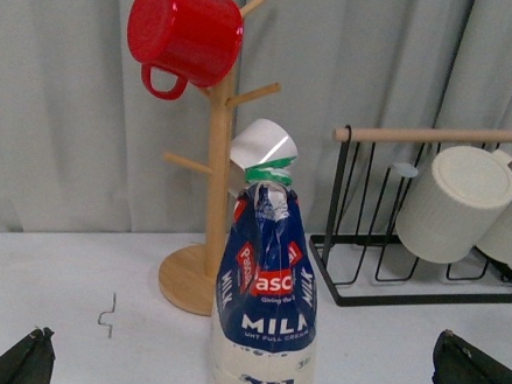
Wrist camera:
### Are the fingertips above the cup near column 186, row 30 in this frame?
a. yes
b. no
b

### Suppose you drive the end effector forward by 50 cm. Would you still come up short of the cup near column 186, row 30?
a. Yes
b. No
b

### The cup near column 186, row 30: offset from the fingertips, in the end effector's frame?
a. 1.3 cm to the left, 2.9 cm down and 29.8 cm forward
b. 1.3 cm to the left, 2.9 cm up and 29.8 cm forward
b

